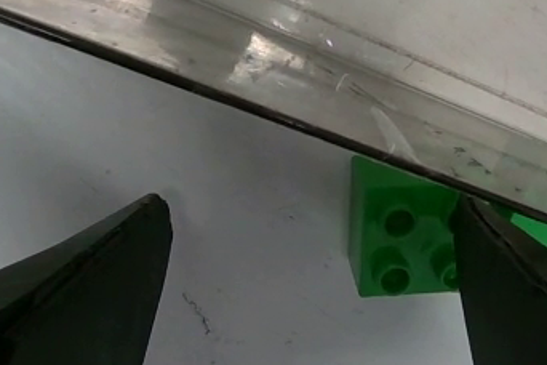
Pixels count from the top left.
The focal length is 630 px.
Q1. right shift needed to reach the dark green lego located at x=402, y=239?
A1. Yes

